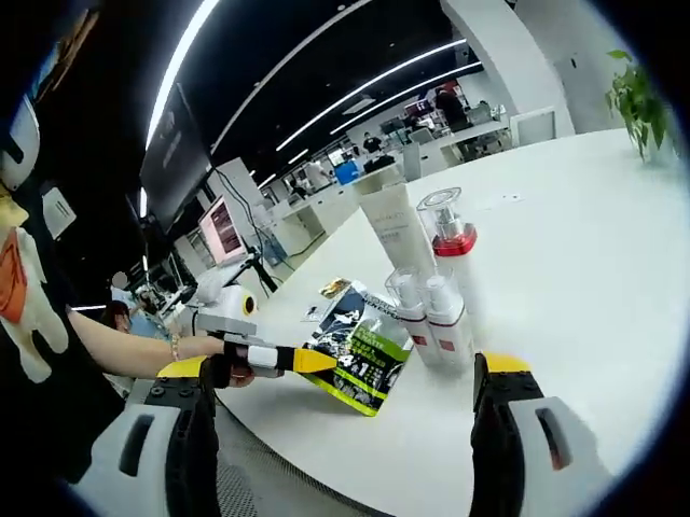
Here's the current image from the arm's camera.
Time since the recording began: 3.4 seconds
distance from the surface at 419,81 to the surface at 188,364? Give it in inches. -> About 267.3 inches
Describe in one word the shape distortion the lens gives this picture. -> Fisheye
Estimate the distance that separates the sachet @ 361,345 and the point @ 394,226. Give it in inches. -> About 5.7 inches
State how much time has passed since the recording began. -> 3.4 seconds have passed since the recording began.
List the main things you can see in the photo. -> There are cosmetic bottles, a tube, a black and green packet, a plant, a white table, gripper jaws, a screen and people in an office.
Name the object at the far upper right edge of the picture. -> A green leafy plant
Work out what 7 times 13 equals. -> 7 times 13 equals 91.
Give the depth of the sachet @ 361,345 relative to the camera. Give it in inches. -> About 10.2 inches
depth of the surface at 445,393
Give it in inches. -> About 7.3 inches
